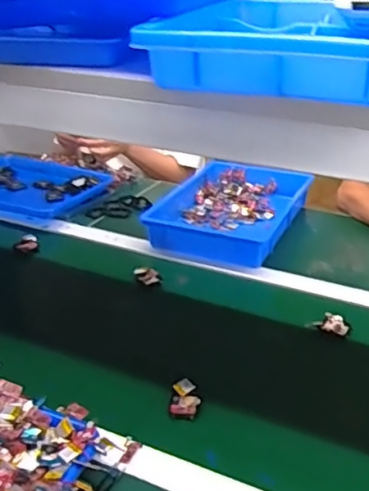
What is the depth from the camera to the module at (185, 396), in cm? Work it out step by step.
Edges: (185, 378), (185, 419)
Physical size across the view ≈ 5.3 cm
Size in pixels = 419 − 378 = 41 px
Focal length ≈ 570 px
Depth = focal length × physical size / size in pixels = 570 × 5.3 / 41 = 73.7 cm
